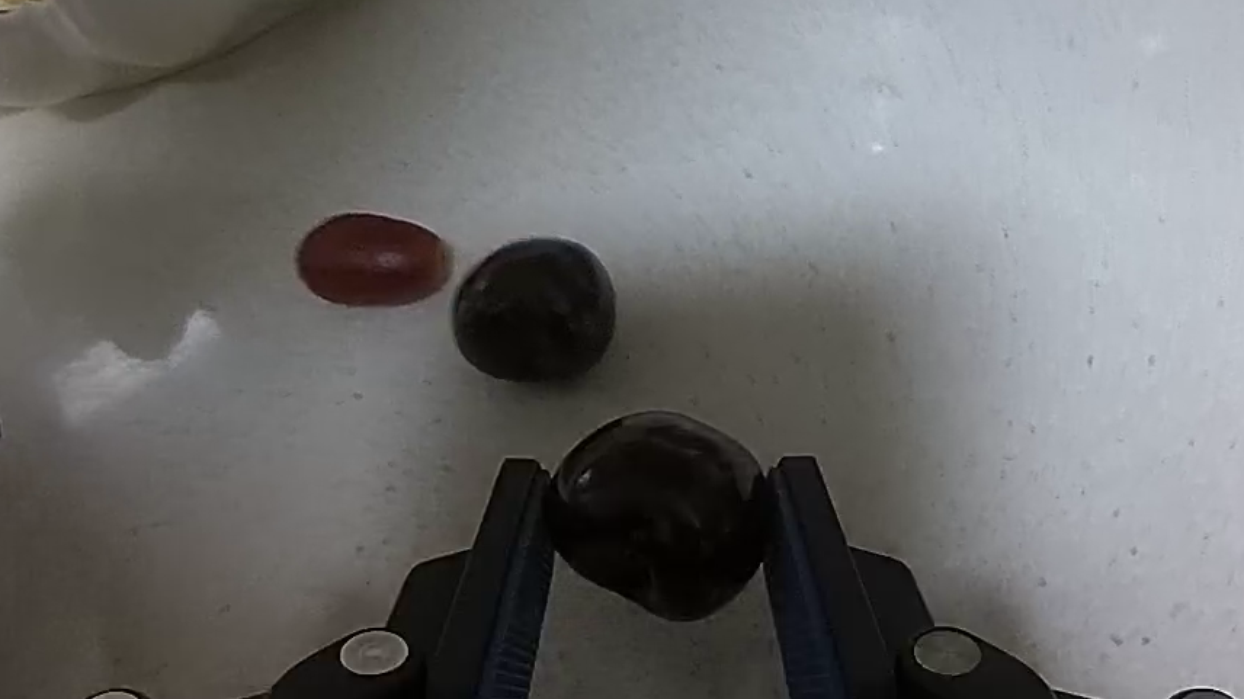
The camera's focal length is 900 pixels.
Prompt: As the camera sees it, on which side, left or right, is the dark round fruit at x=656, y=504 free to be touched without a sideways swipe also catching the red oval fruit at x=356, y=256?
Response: Right

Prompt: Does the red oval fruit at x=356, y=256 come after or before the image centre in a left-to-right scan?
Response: Before

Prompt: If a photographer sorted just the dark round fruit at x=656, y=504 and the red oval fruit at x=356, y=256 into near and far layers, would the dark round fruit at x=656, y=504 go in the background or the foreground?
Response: The foreground

